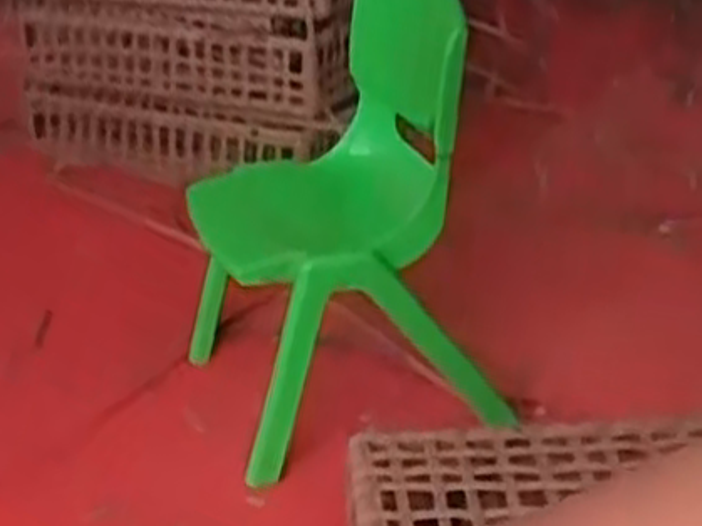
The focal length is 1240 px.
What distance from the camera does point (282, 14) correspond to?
2.08 m

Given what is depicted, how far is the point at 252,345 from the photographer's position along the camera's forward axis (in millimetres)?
1621

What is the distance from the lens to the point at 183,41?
2140mm

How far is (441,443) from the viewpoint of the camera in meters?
1.29

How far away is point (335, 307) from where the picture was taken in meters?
1.73

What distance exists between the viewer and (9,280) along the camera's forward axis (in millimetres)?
1811

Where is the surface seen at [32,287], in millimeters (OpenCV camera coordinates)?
(-462, 35, 1797)

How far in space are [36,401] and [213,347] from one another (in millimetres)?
245

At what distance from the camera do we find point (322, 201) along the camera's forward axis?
160.1 centimetres

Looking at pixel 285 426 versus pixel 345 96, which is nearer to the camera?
pixel 285 426

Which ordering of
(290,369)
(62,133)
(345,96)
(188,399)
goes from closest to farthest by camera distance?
(290,369)
(188,399)
(345,96)
(62,133)

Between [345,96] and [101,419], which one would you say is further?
[345,96]

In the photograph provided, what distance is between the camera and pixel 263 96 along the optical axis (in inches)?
83.56

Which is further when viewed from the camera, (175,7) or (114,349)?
(175,7)

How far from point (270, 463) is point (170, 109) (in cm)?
96.7

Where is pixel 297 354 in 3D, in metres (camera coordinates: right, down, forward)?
(-0.061, 0.103, 1.405)

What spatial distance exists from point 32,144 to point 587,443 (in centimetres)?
139.8

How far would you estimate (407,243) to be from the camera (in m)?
1.45

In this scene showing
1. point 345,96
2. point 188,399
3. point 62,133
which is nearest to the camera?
point 188,399

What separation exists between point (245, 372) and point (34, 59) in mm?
962

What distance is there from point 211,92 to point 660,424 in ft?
3.66

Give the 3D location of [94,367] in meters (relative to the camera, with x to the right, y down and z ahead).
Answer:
(-0.341, 0.139, 1.651)

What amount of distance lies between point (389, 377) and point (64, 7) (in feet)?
3.22
